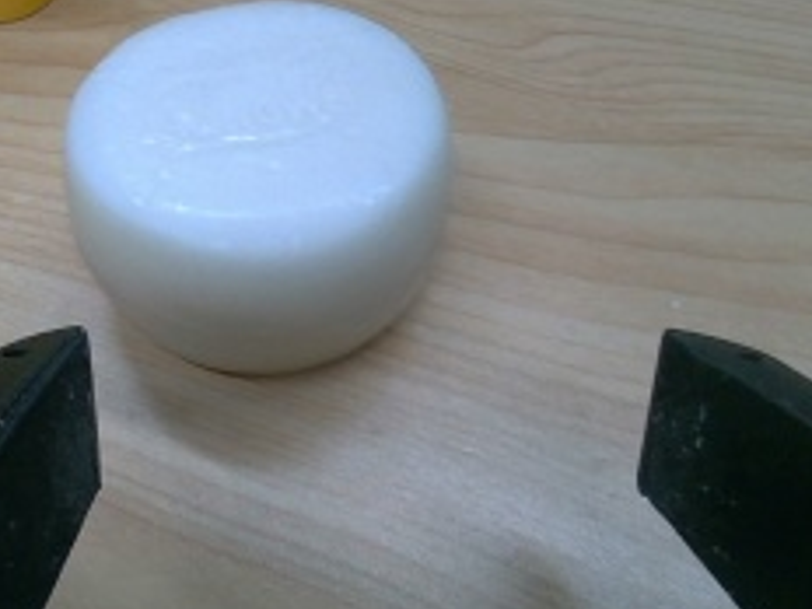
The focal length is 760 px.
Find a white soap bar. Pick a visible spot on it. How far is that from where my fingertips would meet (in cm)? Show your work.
Where the fingertips would meet: at (366, 390), depth ≈ 11.2 cm
White soap bar: at (260, 145), depth ≈ 11.9 cm
Forward = object depth - fingertip depth = 11.9 - 11.2 = 0.7 cm
Right of the fingertips ≈ -1.6 cm
Down from the fingertips ≈ -3.8 cm
Total distance = √(forward² + right² + down²) = √(0.7² + (-1.6)² + (-3.8)²) = 4.2 cm
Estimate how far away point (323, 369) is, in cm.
13.9
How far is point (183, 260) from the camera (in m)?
0.113
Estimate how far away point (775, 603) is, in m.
0.073
